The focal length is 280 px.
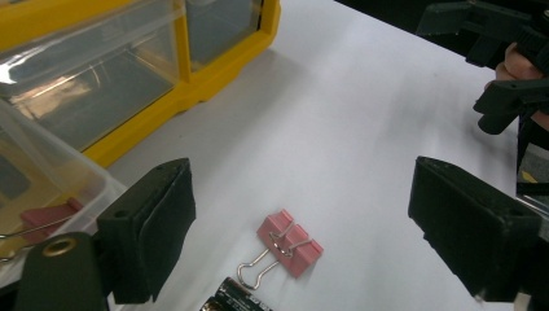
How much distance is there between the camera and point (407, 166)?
266mm

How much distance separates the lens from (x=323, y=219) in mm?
219

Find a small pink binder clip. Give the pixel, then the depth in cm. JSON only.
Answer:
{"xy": [290, 245], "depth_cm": 18.4}

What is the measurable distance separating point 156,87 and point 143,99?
0.046ft

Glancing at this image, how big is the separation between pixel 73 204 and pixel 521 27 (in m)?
0.34

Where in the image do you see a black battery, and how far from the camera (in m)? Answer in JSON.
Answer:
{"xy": [236, 298], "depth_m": 0.163}

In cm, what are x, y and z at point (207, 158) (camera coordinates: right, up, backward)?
(-5.5, -0.2, -23.1)

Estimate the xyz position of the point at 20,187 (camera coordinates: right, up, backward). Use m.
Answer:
(-0.147, -0.018, -0.161)

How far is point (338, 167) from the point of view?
25.1cm

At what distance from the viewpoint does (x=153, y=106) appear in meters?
0.22

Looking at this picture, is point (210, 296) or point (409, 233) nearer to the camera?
point (210, 296)

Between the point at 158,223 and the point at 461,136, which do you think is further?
the point at 461,136

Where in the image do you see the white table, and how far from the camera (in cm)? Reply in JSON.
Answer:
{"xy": [363, 130], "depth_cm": 28.4}

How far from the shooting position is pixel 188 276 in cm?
17.8

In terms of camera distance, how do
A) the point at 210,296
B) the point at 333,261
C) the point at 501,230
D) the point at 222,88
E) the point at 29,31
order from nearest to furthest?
the point at 501,230 → the point at 29,31 → the point at 210,296 → the point at 333,261 → the point at 222,88

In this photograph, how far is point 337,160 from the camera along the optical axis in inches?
10.09

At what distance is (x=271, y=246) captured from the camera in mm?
194

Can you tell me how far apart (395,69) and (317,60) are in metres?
0.10

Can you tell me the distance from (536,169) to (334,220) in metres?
1.72

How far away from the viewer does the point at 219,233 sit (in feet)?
0.65
